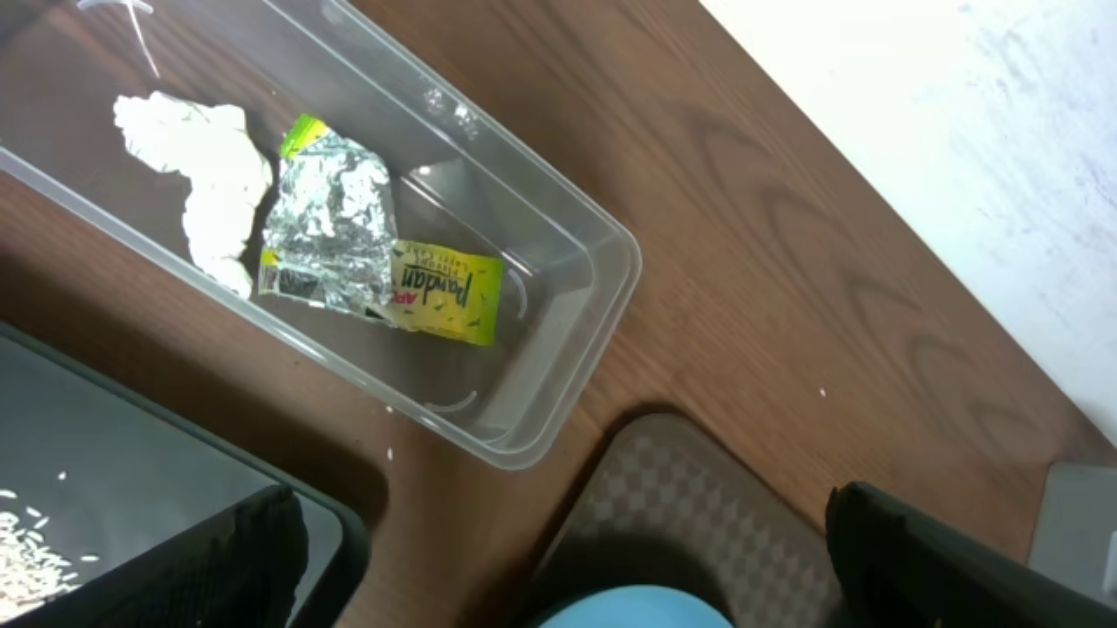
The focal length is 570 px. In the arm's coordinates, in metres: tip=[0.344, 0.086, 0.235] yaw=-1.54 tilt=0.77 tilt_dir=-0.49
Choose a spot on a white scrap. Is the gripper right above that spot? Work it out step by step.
White scrap: pixel (184, 136)
Where the gripper would land: (365, 450)
Gap right in the image ≈ -0.098 m
Gap up in the image ≈ 0.144 m
Image right, in the arm's axes = (cos(yaw), sin(yaw)) = (cos(-1.54), sin(-1.54)) = (0.031, -1.000)
Image up, in the arm's axes = (-sin(yaw), cos(yaw)) = (1.000, 0.031)
Move = gap right × image right + gap up × image up = -0.098 × (0.031, -1.000) + 0.144 × (1.000, 0.031) = (0.141, 0.102) m
Target = tip + move = (0.344, 0.086) + (0.141, 0.102) = (0.485, 0.188) m
Distance to move = √(0.141² + 0.102²) = 0.174 m
Lined up (within 0.02 m)? 0.174 ≥ 0.02, so no
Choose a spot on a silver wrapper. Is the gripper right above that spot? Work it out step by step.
Silver wrapper: pixel (332, 218)
Where the gripper would land: (365, 450)
Gap right in the image ≈ -0.029 m
Gap up in the image ≈ 0.117 m
Image right, in the arm's axes = (cos(yaw), sin(yaw)) = (cos(-1.54), sin(-1.54)) = (0.031, -1.000)
Image up, in the arm's axes = (-sin(yaw), cos(yaw)) = (1.000, 0.031)
Move = gap right × image right + gap up × image up = -0.029 × (0.031, -1.000) + 0.117 × (1.000, 0.031) = (0.116, 0.033) m
Target = tip + move = (0.344, 0.086) + (0.116, 0.033) = (0.460, 0.119) m
Distance to move = √(0.116² + 0.033²) = 0.121 m
Lined up (within 0.02 m)? 0.121 ≥ 0.02, so no
